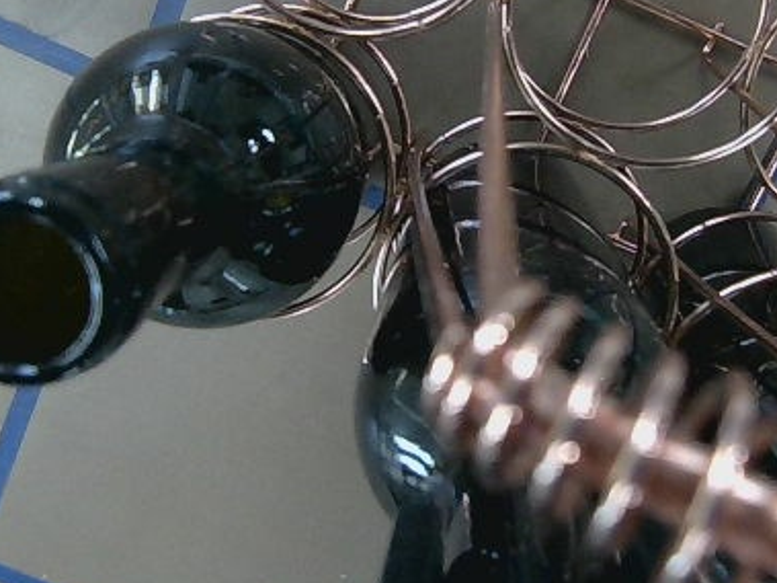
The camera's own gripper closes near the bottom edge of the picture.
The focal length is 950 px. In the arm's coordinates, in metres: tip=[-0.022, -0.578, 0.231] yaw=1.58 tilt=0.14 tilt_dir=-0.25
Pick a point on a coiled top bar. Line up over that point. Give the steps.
Coiled top bar: pixel (761, 501)
Going straight down, the gripper lands at: (508, 231)
Error right in the picture ≈ 0.025 m
Error up in the picture ≈ 0.036 m, after correcting for the viewing angle (in raw pixels, the point is below the landing spot)
Picture right, in the arm's axes = (cos(yaw), sin(yaw)) = (cos(1.58), sin(1.58)) = (-0.009, 1.000)
Picture up, in the arm's axes = (-sin(yaw), cos(yaw)) = (-1.000, -0.009)
Move = error right × picture right + error up × picture up = 0.025 × (-0.009, 1.000) + 0.036 × (-1.000, -0.009) = (-0.036, 0.025) m
Target = tip + move = (-0.022, -0.578) + (-0.036, 0.025) = (-0.058, -0.553) m
Length of the move = √((-0.036)² + 0.025²) = 0.044 m
Already lined up (within 0.02 m)? 0.044 ≥ 0.02, so no
